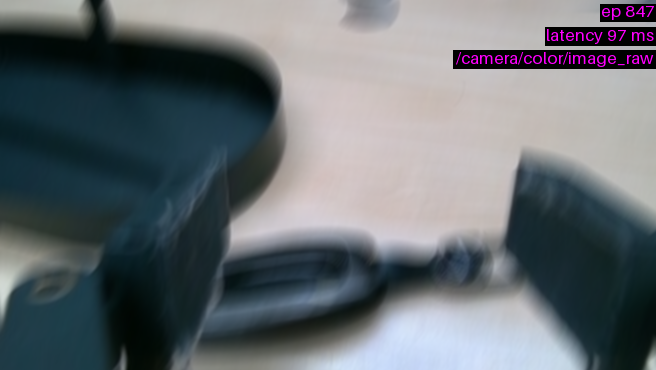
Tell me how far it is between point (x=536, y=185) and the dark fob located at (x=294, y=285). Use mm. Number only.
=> 103
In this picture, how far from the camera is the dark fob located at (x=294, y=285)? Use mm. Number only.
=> 168
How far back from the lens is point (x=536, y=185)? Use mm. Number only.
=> 89
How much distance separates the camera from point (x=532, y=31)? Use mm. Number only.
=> 369
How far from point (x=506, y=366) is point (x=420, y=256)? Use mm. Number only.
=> 50
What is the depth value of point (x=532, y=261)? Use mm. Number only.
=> 91
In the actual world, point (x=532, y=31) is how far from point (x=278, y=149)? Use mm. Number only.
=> 266
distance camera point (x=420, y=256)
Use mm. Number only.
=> 183
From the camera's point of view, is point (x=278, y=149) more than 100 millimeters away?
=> Yes
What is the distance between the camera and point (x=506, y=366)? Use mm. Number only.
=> 157
